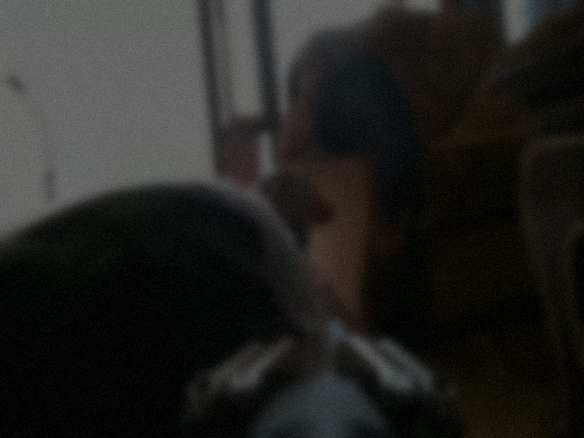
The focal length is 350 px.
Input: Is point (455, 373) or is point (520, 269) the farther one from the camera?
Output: Point (520, 269)
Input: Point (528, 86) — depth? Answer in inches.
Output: 21.6 inches
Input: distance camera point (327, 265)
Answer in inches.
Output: 55.3 inches
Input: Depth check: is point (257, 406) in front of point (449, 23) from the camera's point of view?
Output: Yes
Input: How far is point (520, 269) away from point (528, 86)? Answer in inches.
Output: 26.3 inches
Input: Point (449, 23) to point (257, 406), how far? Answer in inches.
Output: 72.7 inches
